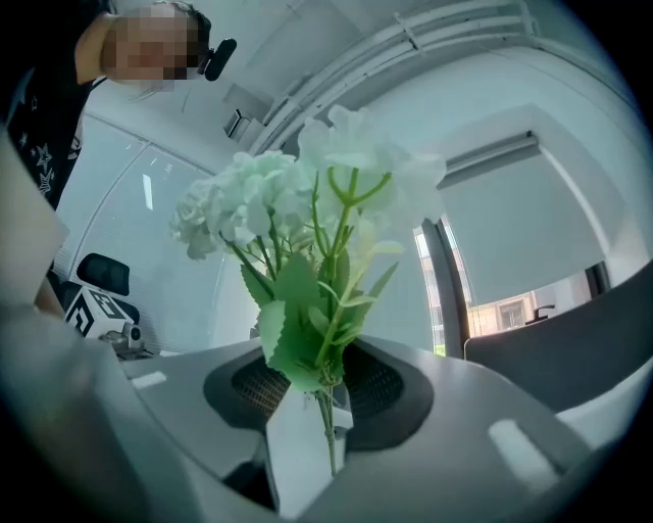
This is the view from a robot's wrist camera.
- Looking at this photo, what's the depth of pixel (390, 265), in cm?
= 63.7
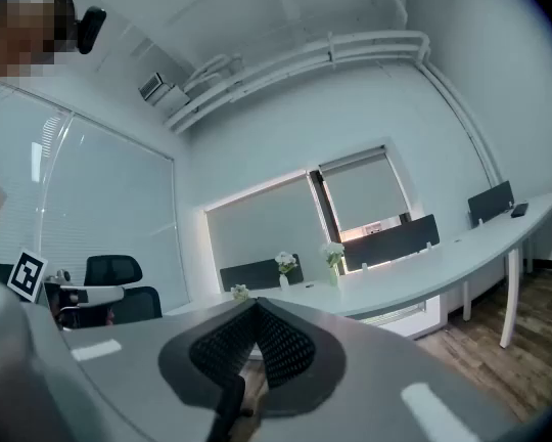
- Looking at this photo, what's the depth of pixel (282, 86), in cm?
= 152.6
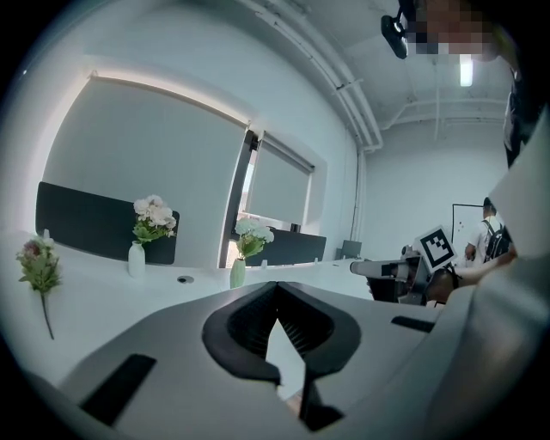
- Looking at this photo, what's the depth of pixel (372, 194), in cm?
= 189.3
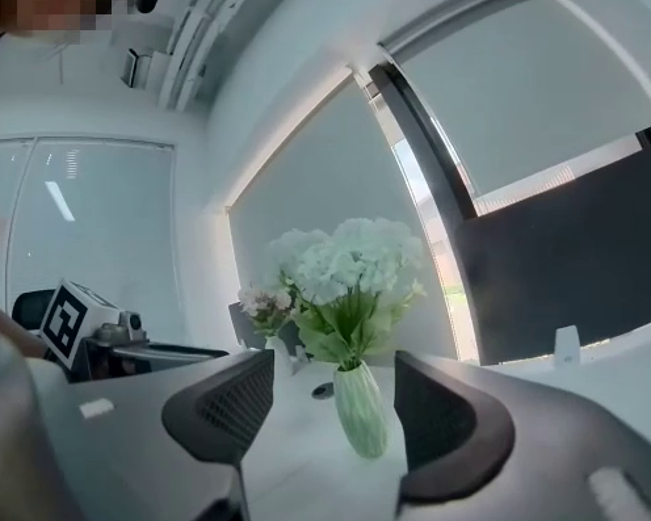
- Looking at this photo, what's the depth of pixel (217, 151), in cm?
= 117.7
